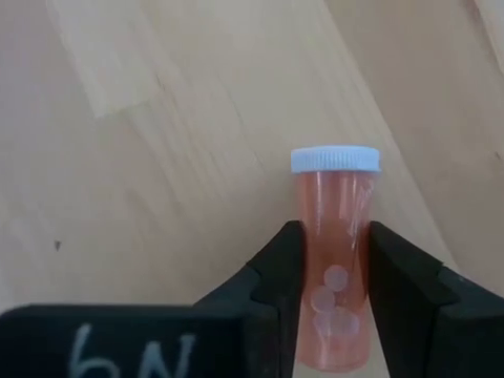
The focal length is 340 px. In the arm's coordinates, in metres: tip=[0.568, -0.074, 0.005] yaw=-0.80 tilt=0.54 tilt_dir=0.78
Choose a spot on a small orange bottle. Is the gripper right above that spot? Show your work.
Small orange bottle: at (335, 169)
Spot straight below the gripper: (332, 244)
Error right in the image ≈ -0.001 m
Error up in the image ≈ 0.019 m
Image right, in the arm's axes = (cos(yaw), sin(yaw)) = (cos(-0.80), sin(-0.80)) = (0.697, -0.717)
Image up, in the arm's axes = (-sin(yaw), cos(yaw)) = (0.717, 0.697)
Move = error right × image right + error up × image up = -0.001 × (0.697, -0.717) + 0.019 × (0.717, 0.697) = (0.013, 0.014) m
Goal = tip + move = (0.568, -0.074) + (0.013, 0.014) = (0.581, -0.060) m
Length of the move = √(0.013² + 0.014²) = 0.019 m
Lined up (within 0.02 m)? 0.019 < 0.02, so yes
